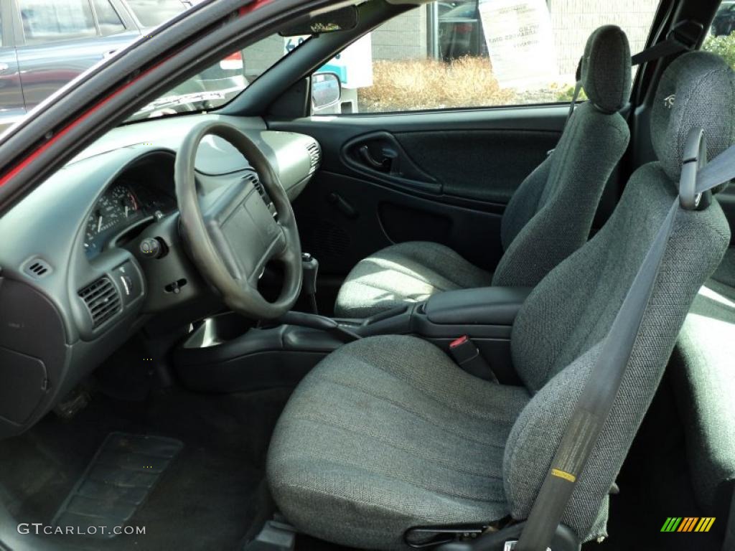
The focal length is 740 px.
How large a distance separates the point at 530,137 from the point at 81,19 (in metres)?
1.67

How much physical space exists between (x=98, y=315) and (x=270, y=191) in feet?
2.07

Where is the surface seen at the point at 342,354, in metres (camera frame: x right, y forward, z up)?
(-0.06, 1.77, -0.19)

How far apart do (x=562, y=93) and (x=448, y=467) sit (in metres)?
1.52

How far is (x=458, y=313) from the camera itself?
6.21ft

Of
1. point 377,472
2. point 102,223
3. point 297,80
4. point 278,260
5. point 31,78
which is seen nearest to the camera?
point 377,472

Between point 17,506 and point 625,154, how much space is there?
7.38 feet

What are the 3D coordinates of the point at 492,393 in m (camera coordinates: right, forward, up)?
(0.30, 1.76, -0.28)

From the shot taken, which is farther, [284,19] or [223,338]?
[223,338]

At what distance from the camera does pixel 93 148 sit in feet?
6.37

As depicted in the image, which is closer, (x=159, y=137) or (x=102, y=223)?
(x=102, y=223)

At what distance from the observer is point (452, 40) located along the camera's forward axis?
7.72 feet

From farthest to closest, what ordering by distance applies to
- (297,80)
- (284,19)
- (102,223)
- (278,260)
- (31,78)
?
(297,80)
(31,78)
(278,260)
(102,223)
(284,19)

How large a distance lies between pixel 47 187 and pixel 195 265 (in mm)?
348

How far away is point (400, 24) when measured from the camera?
2.50m

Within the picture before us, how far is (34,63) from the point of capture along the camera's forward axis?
2.52 metres

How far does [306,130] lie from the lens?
300cm

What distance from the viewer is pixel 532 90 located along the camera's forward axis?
221 cm

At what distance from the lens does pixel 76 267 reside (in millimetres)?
1472

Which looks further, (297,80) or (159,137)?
(297,80)

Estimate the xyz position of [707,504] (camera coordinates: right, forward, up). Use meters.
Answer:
(0.58, 1.26, -0.39)

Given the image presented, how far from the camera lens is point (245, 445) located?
2014 mm

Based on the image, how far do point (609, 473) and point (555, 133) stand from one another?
1888mm
